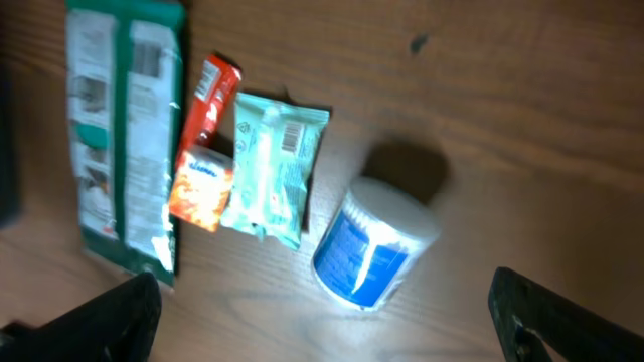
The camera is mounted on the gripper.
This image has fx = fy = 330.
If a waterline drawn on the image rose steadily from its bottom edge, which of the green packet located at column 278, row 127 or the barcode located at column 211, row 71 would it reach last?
the barcode

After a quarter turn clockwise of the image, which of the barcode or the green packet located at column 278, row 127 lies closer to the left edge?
the green packet

